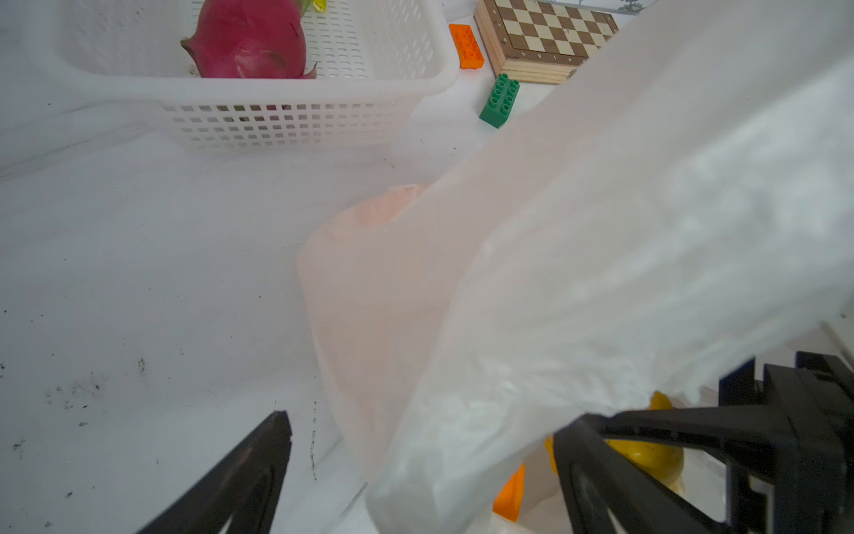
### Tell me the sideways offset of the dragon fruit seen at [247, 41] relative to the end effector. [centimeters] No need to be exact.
left: 13cm

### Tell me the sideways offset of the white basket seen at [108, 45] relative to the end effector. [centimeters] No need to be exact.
left: 21cm

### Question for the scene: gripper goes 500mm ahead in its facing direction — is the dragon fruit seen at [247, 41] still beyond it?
no

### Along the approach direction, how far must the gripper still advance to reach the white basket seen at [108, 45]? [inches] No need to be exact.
7in

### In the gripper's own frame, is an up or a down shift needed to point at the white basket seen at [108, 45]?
up

